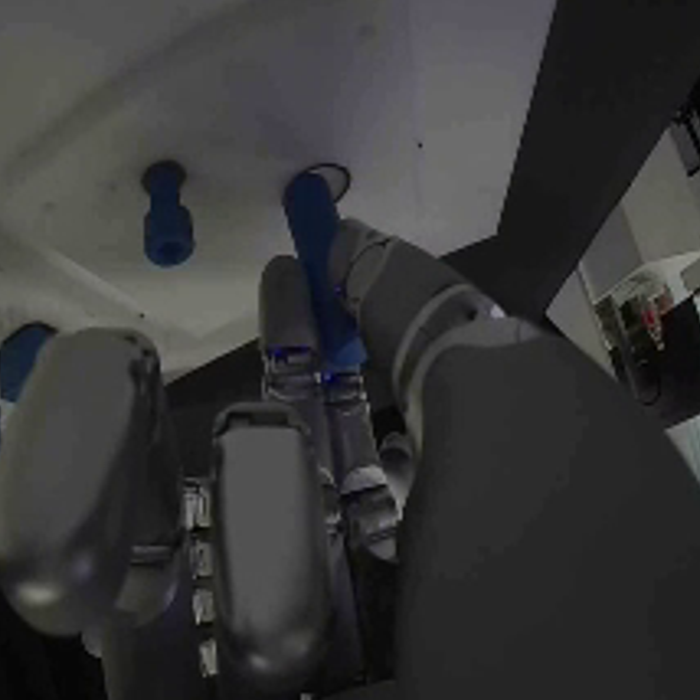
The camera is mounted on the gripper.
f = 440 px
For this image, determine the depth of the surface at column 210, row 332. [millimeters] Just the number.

220

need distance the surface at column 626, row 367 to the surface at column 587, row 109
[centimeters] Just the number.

156.8

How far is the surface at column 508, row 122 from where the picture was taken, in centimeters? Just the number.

15.6

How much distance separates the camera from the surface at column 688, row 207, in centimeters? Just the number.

141.9

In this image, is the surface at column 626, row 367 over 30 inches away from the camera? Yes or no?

yes

